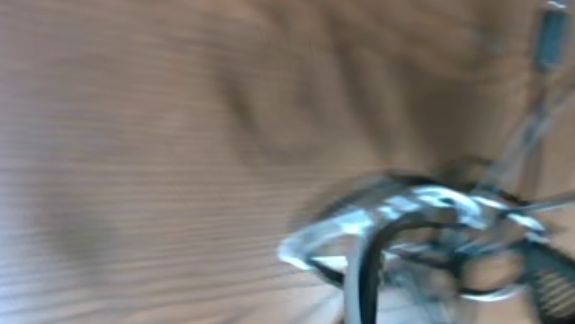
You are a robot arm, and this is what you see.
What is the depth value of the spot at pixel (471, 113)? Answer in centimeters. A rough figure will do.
47 centimeters.
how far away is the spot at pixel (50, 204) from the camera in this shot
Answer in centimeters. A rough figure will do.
23 centimeters.
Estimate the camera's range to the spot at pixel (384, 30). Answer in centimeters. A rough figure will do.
34 centimeters.
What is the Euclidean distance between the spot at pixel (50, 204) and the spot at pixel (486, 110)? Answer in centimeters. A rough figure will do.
42 centimeters.
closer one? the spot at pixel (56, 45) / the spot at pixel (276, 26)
The spot at pixel (56, 45).
